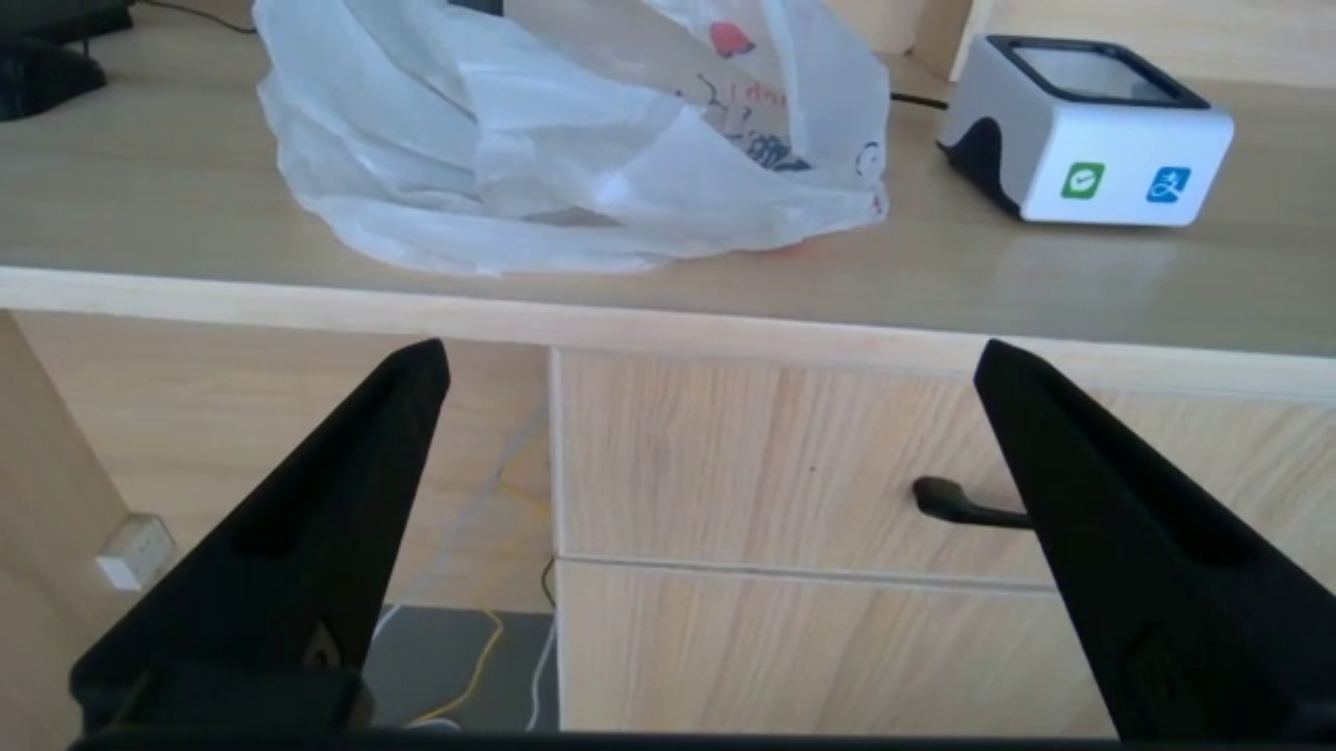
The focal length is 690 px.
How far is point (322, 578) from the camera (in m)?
0.079
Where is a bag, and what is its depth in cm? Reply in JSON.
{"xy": [566, 136], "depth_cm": 17.4}
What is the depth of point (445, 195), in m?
0.273
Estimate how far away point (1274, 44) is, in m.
0.638
